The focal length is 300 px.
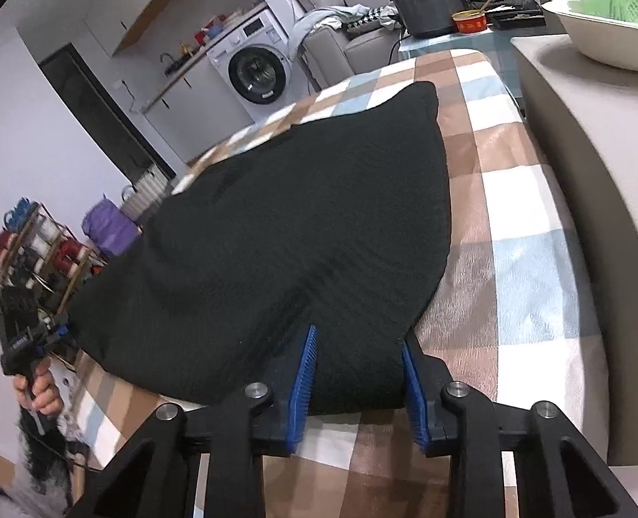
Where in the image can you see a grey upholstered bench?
(609,167)

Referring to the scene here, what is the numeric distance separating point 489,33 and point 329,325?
1.072 meters

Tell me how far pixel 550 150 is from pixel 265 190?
27.8cm

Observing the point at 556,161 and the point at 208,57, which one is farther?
the point at 208,57

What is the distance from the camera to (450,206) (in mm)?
183

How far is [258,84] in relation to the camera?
2.072 metres

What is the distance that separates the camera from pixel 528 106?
225 mm

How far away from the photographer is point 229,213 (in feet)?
1.066

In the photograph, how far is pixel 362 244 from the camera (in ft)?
0.628

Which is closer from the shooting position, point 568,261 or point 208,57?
point 568,261

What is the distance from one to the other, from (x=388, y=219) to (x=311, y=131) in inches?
9.08

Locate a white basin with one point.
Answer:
[619, 44]

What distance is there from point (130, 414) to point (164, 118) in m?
3.271

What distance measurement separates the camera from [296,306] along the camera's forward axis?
7.32 inches

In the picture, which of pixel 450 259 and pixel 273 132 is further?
pixel 273 132

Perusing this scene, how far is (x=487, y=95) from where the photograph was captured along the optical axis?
0.254 meters

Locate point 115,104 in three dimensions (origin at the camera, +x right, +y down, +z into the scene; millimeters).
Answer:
(-2263, -1646, 2394)

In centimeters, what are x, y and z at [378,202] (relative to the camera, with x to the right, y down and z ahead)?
(4.2, -4.0, 20.8)

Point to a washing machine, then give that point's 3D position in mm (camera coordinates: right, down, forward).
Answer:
(256, 69), at (-524, -1470, 1977)

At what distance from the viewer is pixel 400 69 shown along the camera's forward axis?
0.429 m
